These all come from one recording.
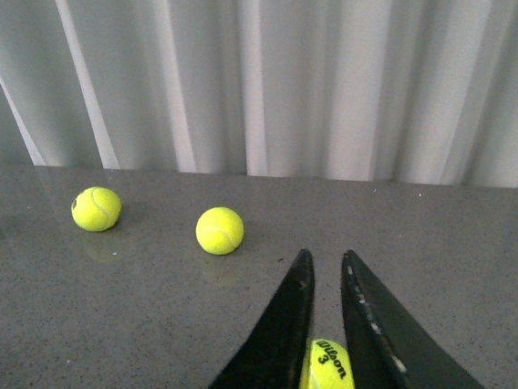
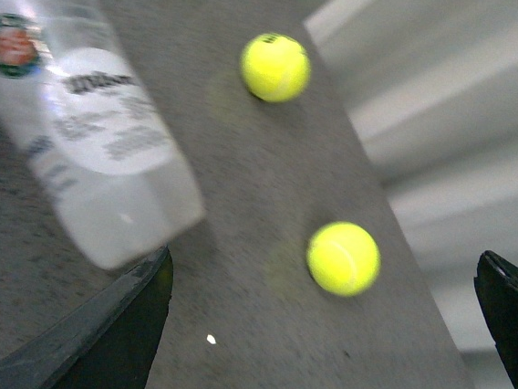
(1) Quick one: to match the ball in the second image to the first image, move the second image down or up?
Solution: down
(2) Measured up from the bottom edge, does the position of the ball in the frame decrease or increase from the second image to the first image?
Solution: decrease
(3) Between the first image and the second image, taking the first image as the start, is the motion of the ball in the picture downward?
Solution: no
